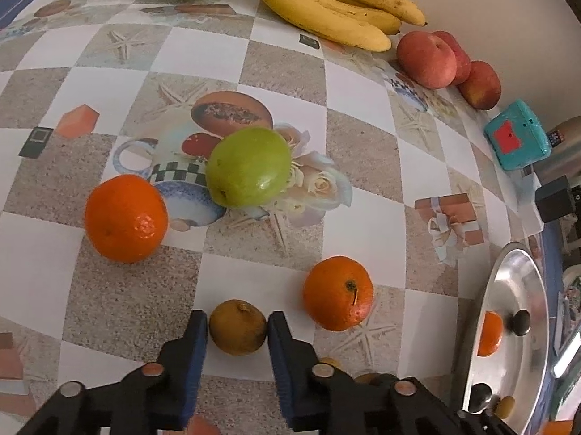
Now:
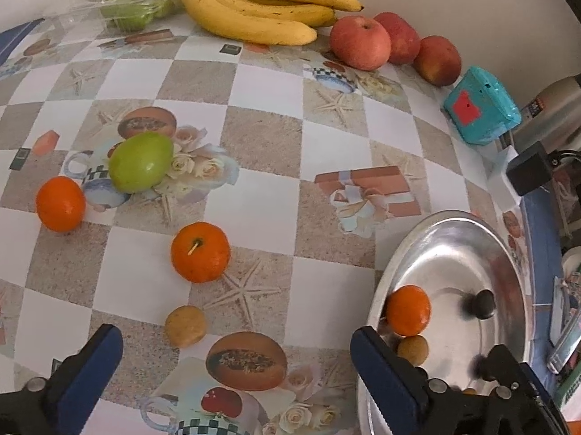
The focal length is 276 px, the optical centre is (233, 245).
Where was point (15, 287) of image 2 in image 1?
[45, 338]
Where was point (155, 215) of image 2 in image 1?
[264, 240]
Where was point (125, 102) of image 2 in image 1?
[197, 80]
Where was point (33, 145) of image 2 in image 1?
[57, 124]
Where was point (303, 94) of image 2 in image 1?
[391, 107]
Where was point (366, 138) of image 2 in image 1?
[444, 163]
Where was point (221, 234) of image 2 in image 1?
[365, 273]
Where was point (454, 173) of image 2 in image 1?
[500, 200]
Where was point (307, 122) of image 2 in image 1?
[400, 140]
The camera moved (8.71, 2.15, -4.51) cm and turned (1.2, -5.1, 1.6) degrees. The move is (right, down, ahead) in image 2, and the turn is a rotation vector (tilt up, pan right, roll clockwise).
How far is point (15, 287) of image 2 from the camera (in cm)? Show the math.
In image 1: (45, 338)
Lens distortion: too large to triangulate
Estimated depth ≈ 16.9 cm
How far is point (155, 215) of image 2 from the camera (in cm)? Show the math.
In image 1: (264, 240)
Lens distortion: small
Corrected for the turn = (264, 240) rotated by (-1.2, 5.1, -1.6) degrees = (289, 245)
Disparity in x = 289 - 155 = 134 px
Pixels from centre = 289 - 233 = 56 px
Depth = (focal length × move right - pixels from centre × move ahead) / disparity = (276 × 8.71 - 56 × (-4.51)) / 134 = (2403.96 - (-252.56)) / 134 = 2656.52 / 134 = 19.8 cm
